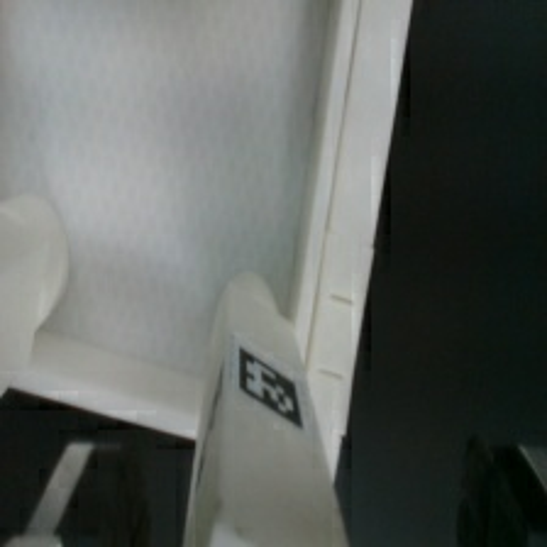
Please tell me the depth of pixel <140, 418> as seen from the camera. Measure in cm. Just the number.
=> 16.9
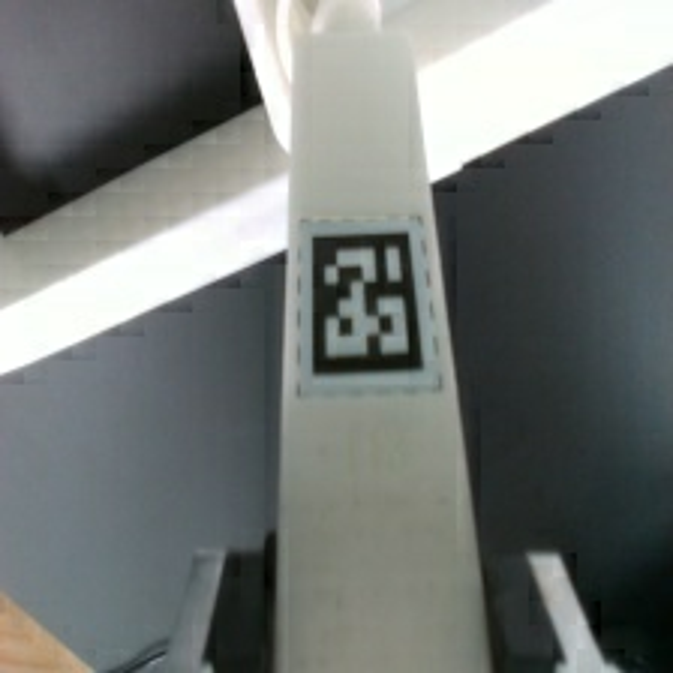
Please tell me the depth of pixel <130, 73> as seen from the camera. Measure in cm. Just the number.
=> 18.8
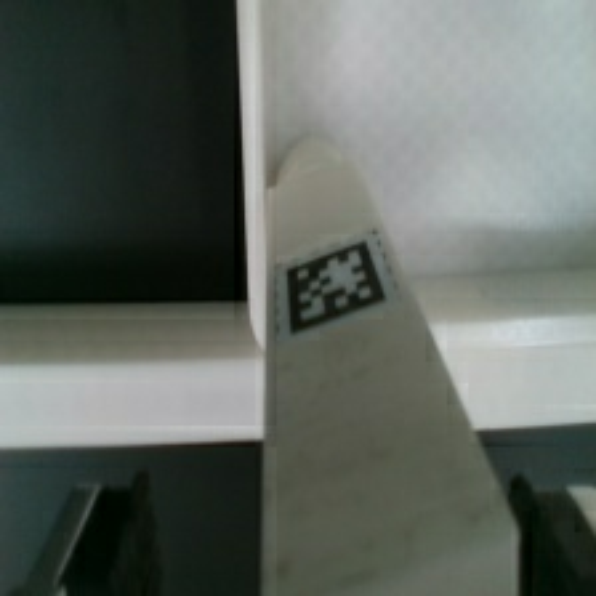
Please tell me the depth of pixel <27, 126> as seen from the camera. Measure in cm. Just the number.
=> 16.1
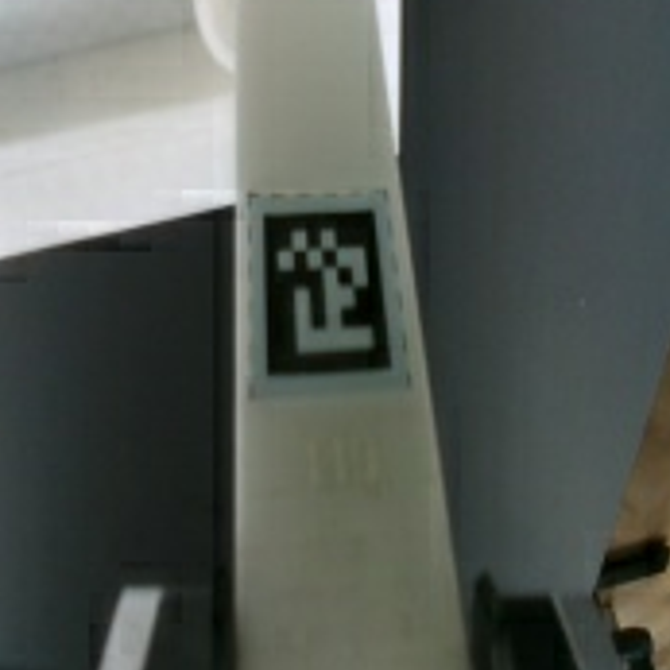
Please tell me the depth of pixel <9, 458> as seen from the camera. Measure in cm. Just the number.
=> 30.6
